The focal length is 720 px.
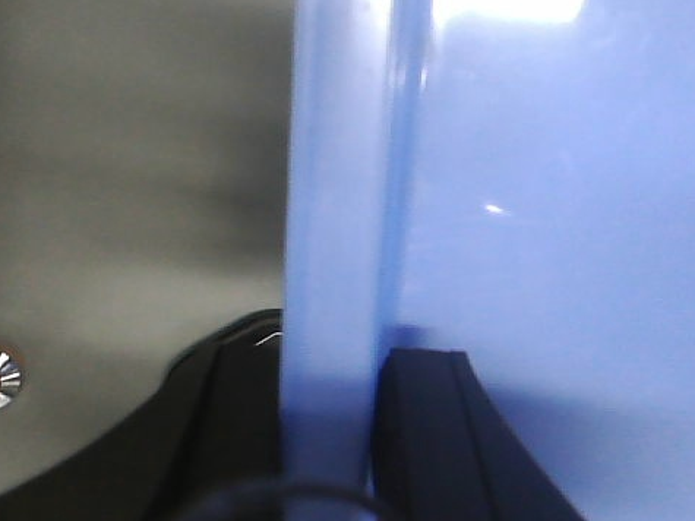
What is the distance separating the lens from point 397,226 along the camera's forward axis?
0.453 ft

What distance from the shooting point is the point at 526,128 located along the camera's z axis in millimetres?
137

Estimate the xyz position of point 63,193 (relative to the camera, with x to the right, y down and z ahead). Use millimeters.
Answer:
(-395, -93, 992)

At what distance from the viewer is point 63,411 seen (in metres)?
1.07

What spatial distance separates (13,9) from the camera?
902mm

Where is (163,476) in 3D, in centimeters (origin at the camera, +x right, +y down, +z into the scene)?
(-2.0, 2.3, 7.8)

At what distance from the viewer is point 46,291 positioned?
101.5 centimetres

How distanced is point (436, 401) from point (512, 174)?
55 mm

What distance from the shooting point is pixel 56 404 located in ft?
3.48

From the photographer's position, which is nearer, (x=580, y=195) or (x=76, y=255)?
(x=580, y=195)

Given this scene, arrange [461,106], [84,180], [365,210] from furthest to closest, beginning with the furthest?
[84,180] → [461,106] → [365,210]

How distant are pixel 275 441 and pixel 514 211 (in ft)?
0.23

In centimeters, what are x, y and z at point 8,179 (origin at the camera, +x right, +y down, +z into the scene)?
(-47.7, -11.4, 100.0)

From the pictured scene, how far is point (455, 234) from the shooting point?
5.53 inches

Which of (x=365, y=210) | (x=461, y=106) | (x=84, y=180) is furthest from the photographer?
(x=84, y=180)

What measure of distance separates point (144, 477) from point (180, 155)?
99.9 centimetres

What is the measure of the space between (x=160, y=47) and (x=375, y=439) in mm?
1004

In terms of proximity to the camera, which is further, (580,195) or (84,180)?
(84,180)

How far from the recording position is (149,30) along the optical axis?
1.01 m

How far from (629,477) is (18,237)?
3.299 ft

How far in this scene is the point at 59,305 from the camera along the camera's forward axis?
1016 mm

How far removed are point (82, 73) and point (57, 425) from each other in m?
0.52

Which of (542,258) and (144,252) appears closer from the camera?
(542,258)
